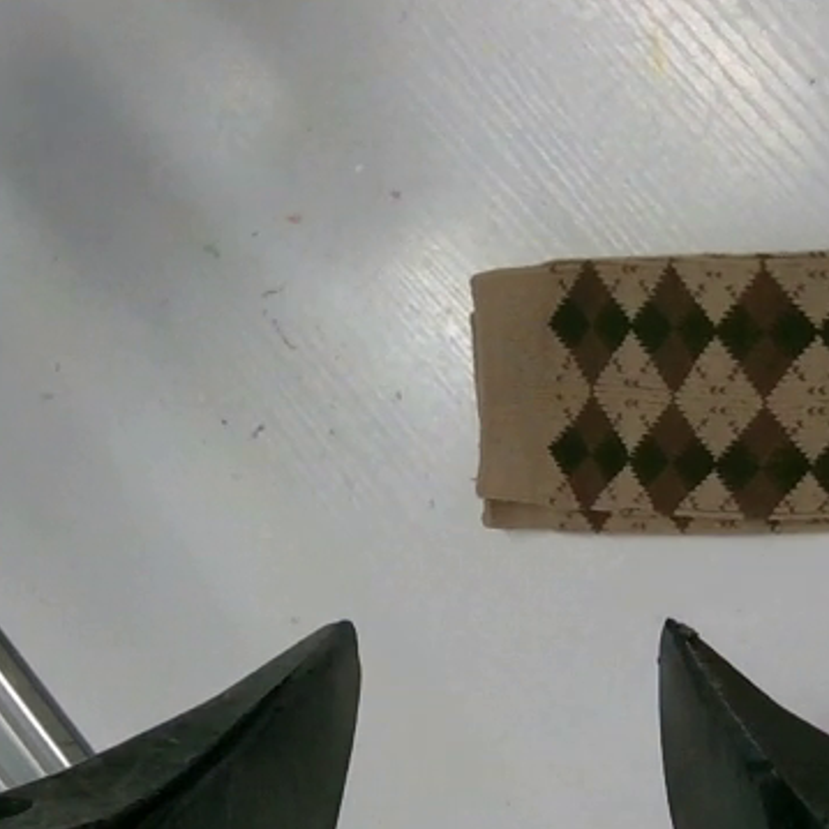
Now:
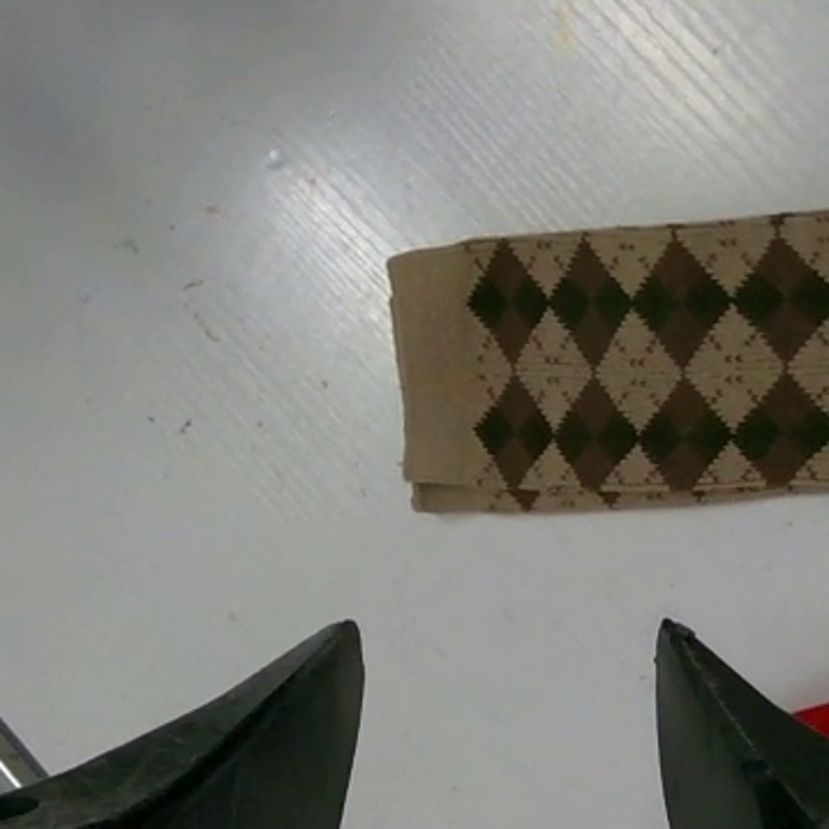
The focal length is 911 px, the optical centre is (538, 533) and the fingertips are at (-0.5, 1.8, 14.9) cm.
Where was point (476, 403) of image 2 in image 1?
[552, 422]
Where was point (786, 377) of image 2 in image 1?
out of view
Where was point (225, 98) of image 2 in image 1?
[313, 109]
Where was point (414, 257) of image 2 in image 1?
[497, 275]
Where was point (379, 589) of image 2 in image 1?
[441, 601]
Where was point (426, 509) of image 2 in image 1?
[495, 524]
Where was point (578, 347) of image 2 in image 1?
[658, 372]
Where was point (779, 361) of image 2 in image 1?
out of view
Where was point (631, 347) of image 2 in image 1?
[713, 374]
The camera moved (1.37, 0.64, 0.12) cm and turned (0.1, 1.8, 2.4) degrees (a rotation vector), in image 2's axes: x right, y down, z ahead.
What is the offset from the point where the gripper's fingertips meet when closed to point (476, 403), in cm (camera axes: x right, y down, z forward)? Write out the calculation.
Match in image 1: (552, 422)
Lens distortion: small
Without the rotation = (552, 422) rotated by (-0.1, -1.8, -2.4) degrees = (519, 424)
Disparity in x = 519 - 476 = 43 px
Pixels from centre = 519 - 538 = -19 px
Depth = (focal length * move right - pixels from centre * move ahead) / disparity = (911 * 1.37 - (-19) * 0.12) / 43 = (1248.07 - (-2.28)) / 43 = 1250.35 / 43 = 29.1 cm
Right of the camera = (x - centre x) * depth / focal length = (476 - 538) * 29.1 / 911 = -2.0 cm
Down from the camera = (y - centre y) * depth / focal length = (403 - 533) * 29.1 / 911 = -4.2 cm
From the fingertips = (right, down, depth) - fingertips = (-2.0, -4.2, 29.1) - (-0.5, 1.8, 14.9) = (-1.5, -6.0, 14.2) cm
Between the fingers? no
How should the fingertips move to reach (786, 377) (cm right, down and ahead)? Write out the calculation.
Match in image 1: out of view, so can't triangulate
Depth ~ 25.6 cm
Right of the camera = (x - centre x) * depth / focal length = (786 - 538) * 25.6 / 911 = 7.0 cm
Down from the camera = (y - centre y) * depth / focal length = (377 - 533) * 25.6 / 911 = -4.4 cm
From the fingertips = (right, down, depth) - fingertips = (7.0, -4.4, 25.6) - (-0.5, 1.8, 14.9) = (7.5, -6.2, 10.7) cm
Between the fingers? no
